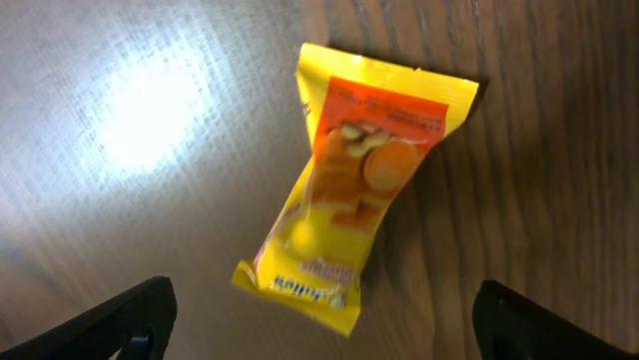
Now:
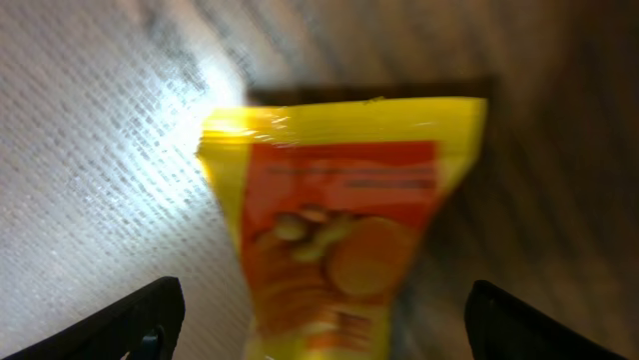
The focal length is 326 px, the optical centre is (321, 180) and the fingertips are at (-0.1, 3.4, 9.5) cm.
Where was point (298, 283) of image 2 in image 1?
[344, 169]
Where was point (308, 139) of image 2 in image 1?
[370, 82]
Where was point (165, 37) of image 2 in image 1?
out of view
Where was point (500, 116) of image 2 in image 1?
[484, 103]
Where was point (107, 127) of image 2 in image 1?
[213, 41]
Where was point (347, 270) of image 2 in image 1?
[376, 169]
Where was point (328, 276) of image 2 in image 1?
[363, 170]
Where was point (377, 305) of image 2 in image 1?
[386, 199]
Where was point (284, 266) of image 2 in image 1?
[340, 155]
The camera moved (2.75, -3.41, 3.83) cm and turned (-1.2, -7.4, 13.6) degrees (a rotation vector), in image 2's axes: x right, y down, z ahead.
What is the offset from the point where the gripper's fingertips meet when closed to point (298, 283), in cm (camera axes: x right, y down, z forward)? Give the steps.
Same point in image 1: (344, 169)
Lens distortion: small
With the camera's turn undone = (344, 169) rotated by (1.2, 7.4, -13.6) degrees = (382, 152)
Parallax in y = 152 - 283 = -131 px
Pixels from centre = 152 - 180 = -28 px
Depth = (focal length * move down - pixels from centre * move ahead) / parallax = (326 * (-3.41) - (-28) * 3.83) / (-131) = (-1111.66 - (-107.24)) / (-131) = -1004.42 / (-131) = 7.7 cm
Right of the camera = (x - centre x) * depth / focal length = (298 - 321) * 7.7 / 326 = -0.5 cm
Down from the camera = (y - centre y) * depth / focal length = (283 - 180) * 7.7 / 326 = 2.4 cm
From the fingertips = (right, down, depth) - fingertips = (-0.5, 2.4, 7.7) - (-0.1, 3.4, 9.5) = (-0.4, -1.0, -1.8) cm
Between the fingers? maybe
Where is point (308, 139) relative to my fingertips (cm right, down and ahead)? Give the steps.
Same point in image 1: (370, 82)
Lens distortion: small
With the camera's turn undone = (370, 82) rotated by (1.2, 7.4, -13.6) degrees = (388, 58)
Parallax in y = 58 - 139 = -81 px
Pixels from centre = 58 - 180 = -122 px
Depth = (focal length * move down - pixels from centre * move ahead) / parallax = (326 * (-3.41) - (-122) * 3.83) / (-81) = (-1111.66 - (-467.26)) / (-81) = -644.4 / (-81) = 8.0 cm
Right of the camera = (x - centre x) * depth / focal length = (308 - 321) * 8.0 / 326 = -0.3 cm
Down from the camera = (y - centre y) * depth / focal length = (139 - 180) * 8.0 / 326 = -1.0 cm
From the fingertips = (right, down, depth) - fingertips = (-0.3, -1.0, 8.0) - (-0.1, 3.4, 9.5) = (-0.2, -4.4, -1.5) cm
Between the fingers? no
